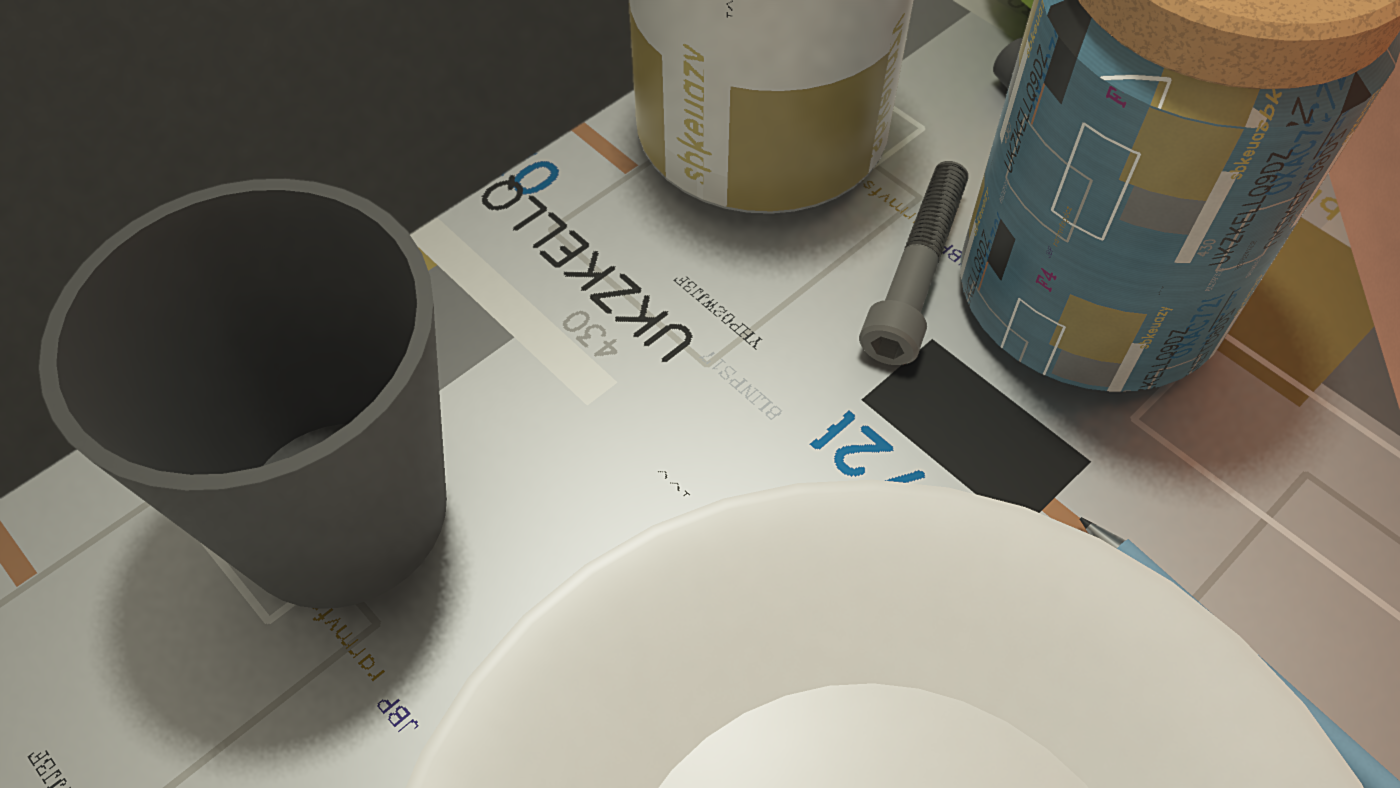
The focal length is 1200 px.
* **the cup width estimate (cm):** 8.4
